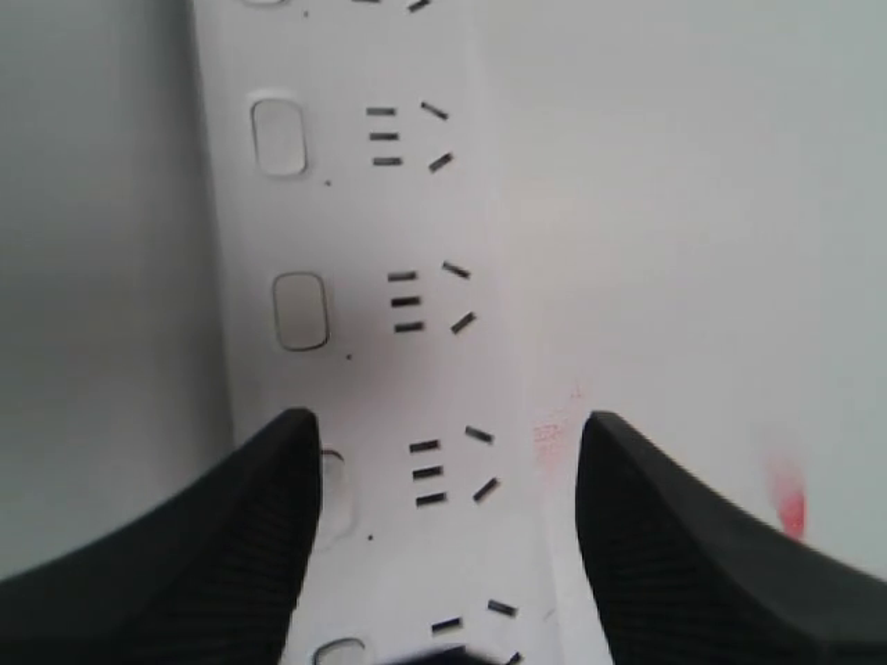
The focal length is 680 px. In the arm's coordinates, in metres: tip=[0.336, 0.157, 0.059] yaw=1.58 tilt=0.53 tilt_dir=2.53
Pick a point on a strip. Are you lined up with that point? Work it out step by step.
Strip: at (494, 484)
Spot straight below the gripper: (388, 461)
Gap right in the picture ~ 0.027 m
Gap up in the picture ~ -0.006 m
Picture right, in the arm's axes = (cos(yaw), sin(yaw)) = (cos(1.58), sin(1.58)) = (-0.009, 1.000)
Picture up, in the arm's axes = (-sin(yaw), cos(yaw)) = (-1.000, -0.009)
Move = gap right * picture right + gap up * picture up = 0.027 * (-0.009, 1.000) + (-0.006) * (-1.000, -0.009) = (0.006, 0.027) m
Target = tip + move = (0.336, 0.157) + (0.006, 0.027) = (0.342, 0.184) m
Distance to move = sqrt(0.006**2 + 0.027**2) = 0.028 m
Lined up (within 0.02 m)? 0.028 >= 0.02, so no
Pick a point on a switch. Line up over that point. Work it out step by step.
Switch: at (300, 297)
Spot straight below the gripper: (388, 461)
Gap right in the picture ~ -0.021 m
Gap up in the picture ~ 0.037 m
Picture right, in the arm's axes = (cos(yaw), sin(yaw)) = (cos(1.58), sin(1.58)) = (-0.009, 1.000)
Picture up, in the arm's axes = (-sin(yaw), cos(yaw)) = (-1.000, -0.009)
Move = gap right * picture right + gap up * picture up = -0.021 * (-0.009, 1.000) + 0.037 * (-1.000, -0.009) = (-0.037, -0.021) m
Target = tip + move = (0.336, 0.157) + (-0.037, -0.021) = (0.299, 0.136) m
Distance to move = sqrt((-0.037)**2 + (-0.021)**2) = 0.043 m
Lined up before the move (within 0.02 m)? 0.043 >= 0.02, so no
